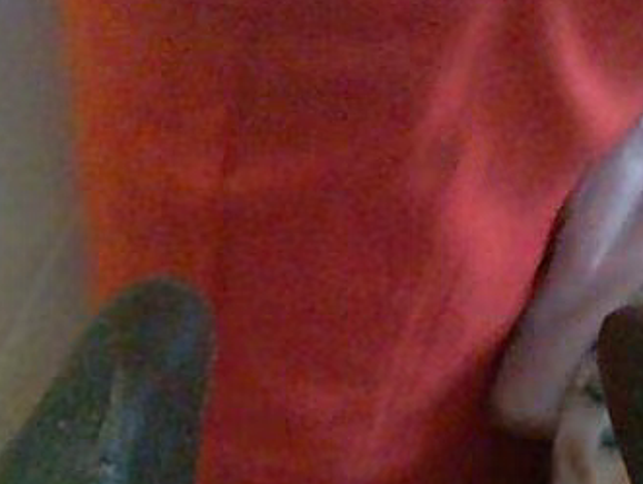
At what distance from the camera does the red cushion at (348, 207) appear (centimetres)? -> Somewhere near 27.4 centimetres.
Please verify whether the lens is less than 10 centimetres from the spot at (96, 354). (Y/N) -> Y
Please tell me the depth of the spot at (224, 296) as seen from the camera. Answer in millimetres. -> Close to 298 millimetres.
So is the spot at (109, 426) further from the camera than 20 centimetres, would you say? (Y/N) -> N
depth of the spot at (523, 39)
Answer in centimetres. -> The depth is 24.3 centimetres.
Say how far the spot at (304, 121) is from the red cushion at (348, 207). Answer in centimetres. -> Best guess: 4.4 centimetres.
